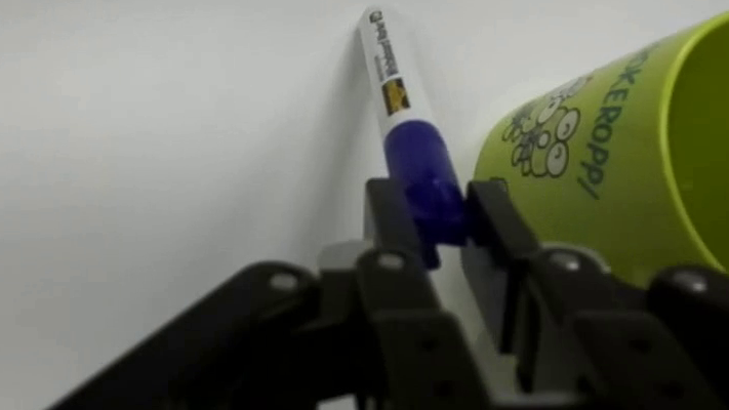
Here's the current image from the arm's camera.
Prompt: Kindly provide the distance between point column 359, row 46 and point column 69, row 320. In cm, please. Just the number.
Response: 13.7

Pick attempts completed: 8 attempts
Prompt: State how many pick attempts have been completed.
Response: 8 attempts

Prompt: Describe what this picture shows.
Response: A black gripper holds a white marker with a blue cap above a white surface, next to a yellow-green cup with cartoon faces on it.

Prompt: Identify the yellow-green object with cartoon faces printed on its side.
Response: It is a cup.

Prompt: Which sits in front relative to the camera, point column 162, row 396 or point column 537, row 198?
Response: point column 162, row 396

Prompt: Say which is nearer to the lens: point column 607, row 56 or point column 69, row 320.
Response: point column 69, row 320

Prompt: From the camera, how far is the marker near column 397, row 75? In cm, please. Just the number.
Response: 22.6

